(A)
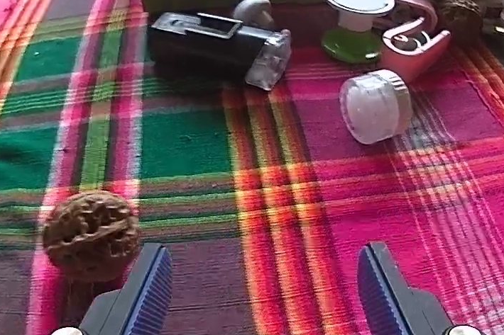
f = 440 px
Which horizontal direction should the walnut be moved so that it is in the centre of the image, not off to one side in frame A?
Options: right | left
left
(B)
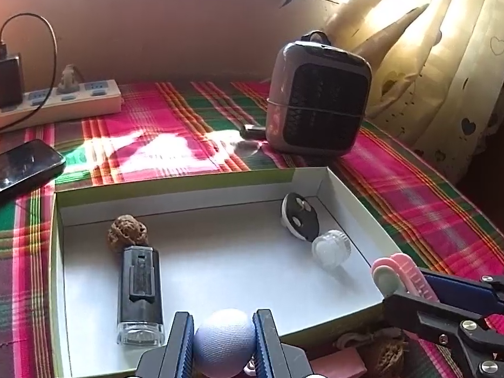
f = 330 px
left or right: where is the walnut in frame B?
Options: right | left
left
